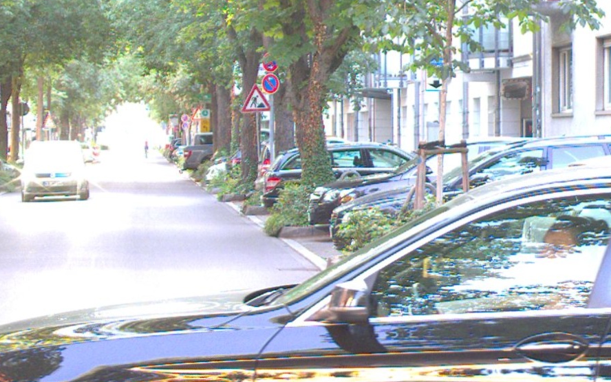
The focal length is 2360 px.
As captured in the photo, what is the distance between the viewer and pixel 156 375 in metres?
7.79

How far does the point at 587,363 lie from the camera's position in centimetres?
747

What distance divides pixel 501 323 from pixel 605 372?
1.38 ft

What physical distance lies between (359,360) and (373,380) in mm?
86

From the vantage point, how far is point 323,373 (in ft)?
25.0

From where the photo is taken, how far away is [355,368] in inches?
302

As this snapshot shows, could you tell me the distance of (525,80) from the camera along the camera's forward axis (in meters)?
57.2

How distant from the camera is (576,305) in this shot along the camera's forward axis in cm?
789

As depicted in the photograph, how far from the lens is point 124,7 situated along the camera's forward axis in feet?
258

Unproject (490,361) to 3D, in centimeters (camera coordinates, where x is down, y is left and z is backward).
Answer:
(55, -60, -757)

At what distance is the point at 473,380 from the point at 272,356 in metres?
0.67

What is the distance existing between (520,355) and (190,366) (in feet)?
3.57

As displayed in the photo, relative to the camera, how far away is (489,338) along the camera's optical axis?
753cm

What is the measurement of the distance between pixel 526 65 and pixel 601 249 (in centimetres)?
4879

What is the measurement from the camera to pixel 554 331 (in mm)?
7489

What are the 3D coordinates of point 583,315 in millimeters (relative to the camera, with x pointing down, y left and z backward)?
(418, -938, -7938)

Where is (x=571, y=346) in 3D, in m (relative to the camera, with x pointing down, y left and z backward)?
(0.50, -0.86, -7.56)
